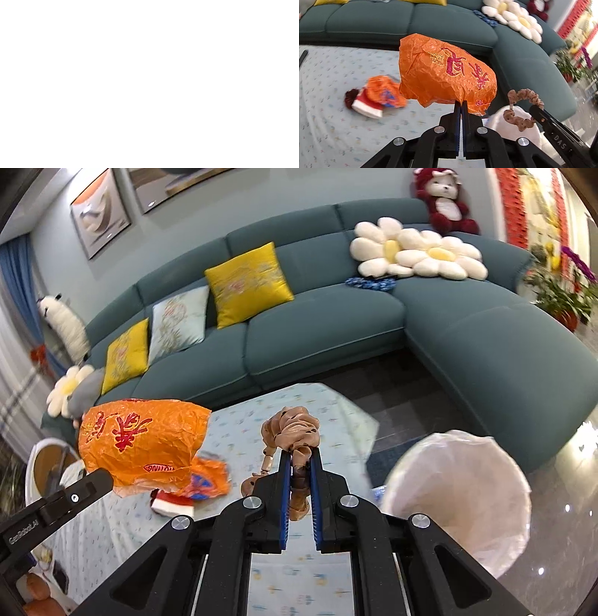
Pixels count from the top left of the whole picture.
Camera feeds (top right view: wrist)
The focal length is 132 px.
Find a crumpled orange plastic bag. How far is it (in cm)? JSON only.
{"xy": [448, 74], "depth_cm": 12.1}
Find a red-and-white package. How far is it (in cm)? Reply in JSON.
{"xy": [367, 108], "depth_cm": 27.9}
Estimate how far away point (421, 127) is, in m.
0.344
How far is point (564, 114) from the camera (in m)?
0.702
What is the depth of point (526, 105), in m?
0.686
